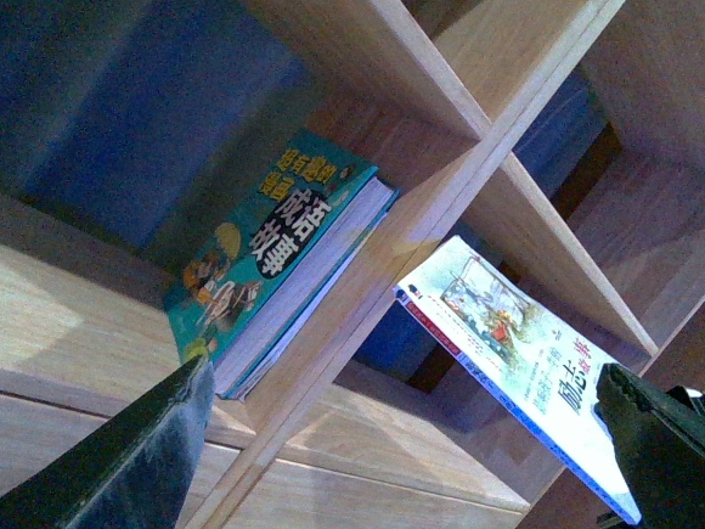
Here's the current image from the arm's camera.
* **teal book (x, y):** column 265, row 264
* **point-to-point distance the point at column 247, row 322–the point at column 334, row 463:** 0.189 metres.
